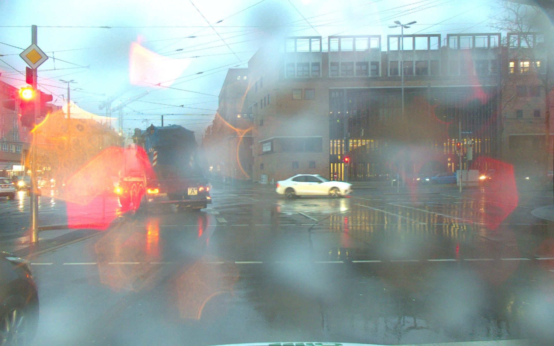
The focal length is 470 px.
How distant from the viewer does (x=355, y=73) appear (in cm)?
6656

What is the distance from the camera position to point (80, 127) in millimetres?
10750

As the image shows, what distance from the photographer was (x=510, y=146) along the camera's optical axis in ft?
251

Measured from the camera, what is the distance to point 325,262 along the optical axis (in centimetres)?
817

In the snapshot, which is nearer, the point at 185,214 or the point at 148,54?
the point at 148,54

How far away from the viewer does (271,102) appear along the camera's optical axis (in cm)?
6916

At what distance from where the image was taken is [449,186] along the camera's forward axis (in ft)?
137

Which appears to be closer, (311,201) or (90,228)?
(90,228)

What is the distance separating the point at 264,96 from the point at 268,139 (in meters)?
7.00

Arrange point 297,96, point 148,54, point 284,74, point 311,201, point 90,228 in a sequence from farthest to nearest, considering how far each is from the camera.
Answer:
point 297,96
point 284,74
point 311,201
point 90,228
point 148,54

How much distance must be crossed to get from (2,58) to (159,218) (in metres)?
9.49

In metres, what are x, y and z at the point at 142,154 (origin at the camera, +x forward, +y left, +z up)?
(18.23, 5.43, 0.59)

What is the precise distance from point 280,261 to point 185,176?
1204 centimetres

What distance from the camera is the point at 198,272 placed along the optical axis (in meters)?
18.7

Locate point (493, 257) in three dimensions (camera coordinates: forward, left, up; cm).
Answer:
(865, -394, -155)

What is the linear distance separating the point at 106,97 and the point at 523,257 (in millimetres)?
9385

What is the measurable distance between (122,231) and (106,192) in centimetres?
353

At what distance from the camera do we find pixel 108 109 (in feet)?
35.8

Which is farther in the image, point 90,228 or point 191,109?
point 191,109

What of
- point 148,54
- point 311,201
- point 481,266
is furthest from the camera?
point 311,201

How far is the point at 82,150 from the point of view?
1075 cm

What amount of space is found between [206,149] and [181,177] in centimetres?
150

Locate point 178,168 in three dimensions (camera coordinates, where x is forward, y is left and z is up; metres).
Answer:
(19.09, 4.22, 0.08)
